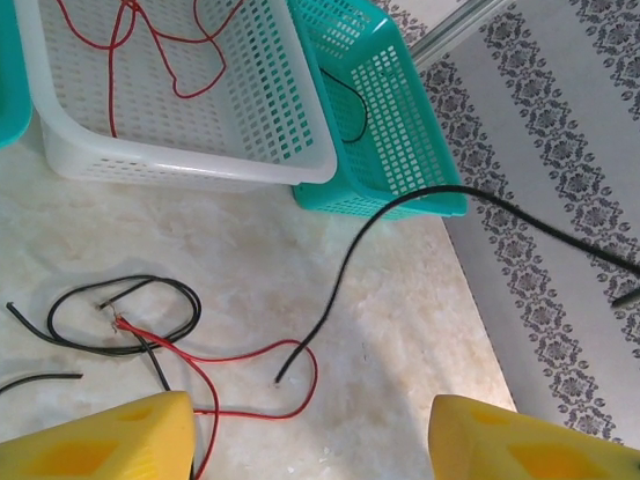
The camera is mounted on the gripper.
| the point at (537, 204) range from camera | 76.7 cm |
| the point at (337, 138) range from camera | 46.0 cm |
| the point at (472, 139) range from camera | 84.3 cm |
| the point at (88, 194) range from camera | 36.4 cm |
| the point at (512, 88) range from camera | 79.7 cm |
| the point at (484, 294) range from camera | 82.5 cm |
